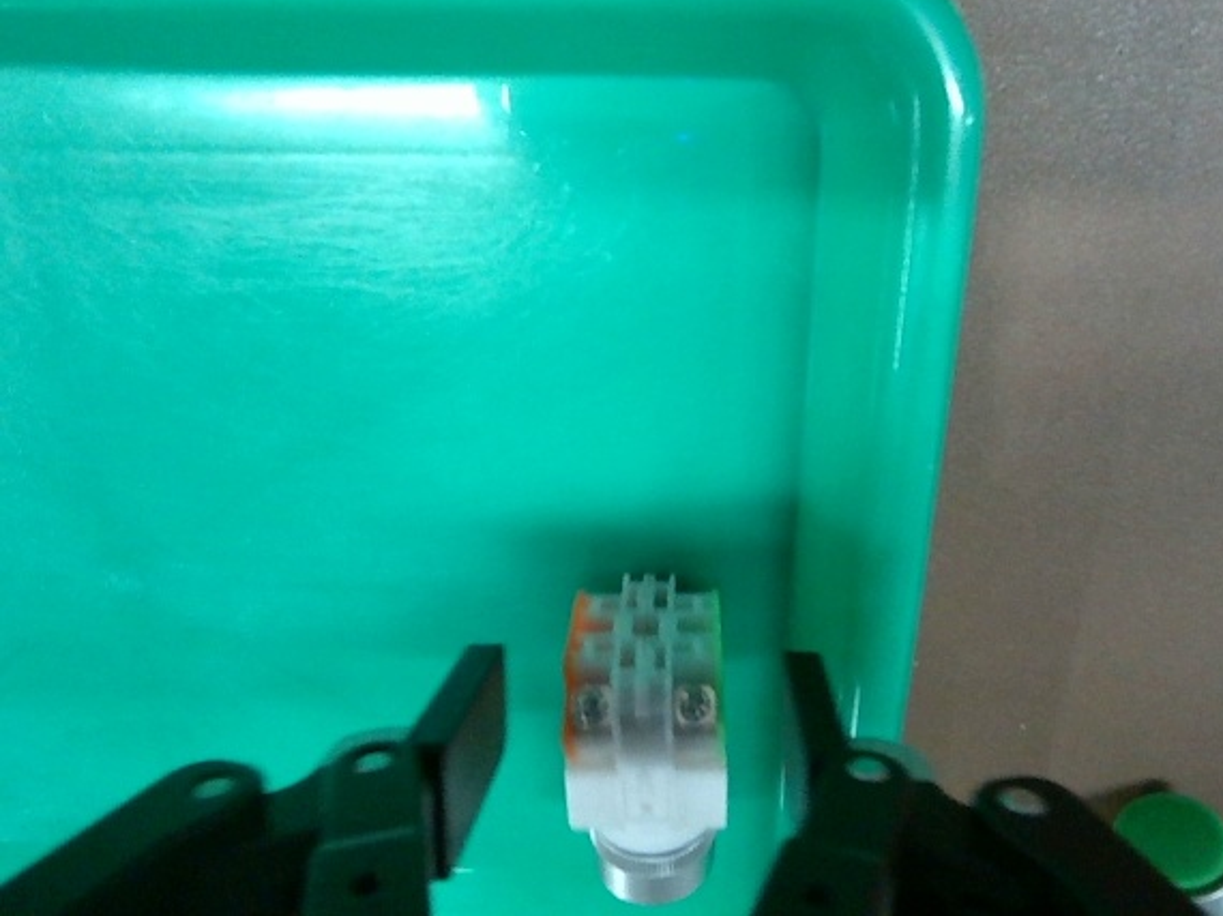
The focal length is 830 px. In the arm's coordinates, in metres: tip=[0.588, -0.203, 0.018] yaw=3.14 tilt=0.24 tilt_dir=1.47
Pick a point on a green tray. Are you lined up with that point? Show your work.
Green tray: at (468, 267)
Spot straight below the gripper: (641, 724)
Error right in the image ≈ -0.030 m
Error up in the image ≈ 0.088 m
Image right, in the arm's axes = (cos(yaw), sin(yaw)) = (cos(3.14), sin(3.14)) = (-1.000, 0.002)
Image up, in the arm's axes = (-sin(yaw), cos(yaw)) = (-0.002, -1.000)
Move = error right × image right + error up × image up = -0.030 × (-1.000, 0.002) + 0.088 × (-0.002, -1.000) = (0.030, -0.088) m
Goal = tip + move = (0.588, -0.203) + (0.030, -0.088) = (0.618, -0.291) m
Distance to move = √(0.030² + (-0.088)²) = 0.093 m
Lined up (within 0.02 m)? 0.093 ≥ 0.02, so no
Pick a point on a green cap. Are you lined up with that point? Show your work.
Green cap: at (1174, 831)
Spot straight below the gripper: (641, 724)
Error right in the image ≈ 0.121 m
Error up in the image ≈ -0.044 m
Image right, in the arm's axes = (cos(yaw), sin(yaw)) = (cos(3.14), sin(3.14)) = (-1.000, 0.002)
Image up, in the arm's axes = (-sin(yaw), cos(yaw)) = (-0.002, -1.000)
Move = error right × image right + error up × image up = 0.121 × (-1.000, 0.002) + (-0.044) × (-0.002, -1.000) = (-0.121, 0.044) m
Goal = tip + move = (0.588, -0.203) + (-0.121, 0.044) = (0.467, -0.159) m
Distance to move = √((-0.121)² + 0.044²) = 0.129 m
Lined up (within 0.02 m)? 0.129 ≥ 0.02, so no
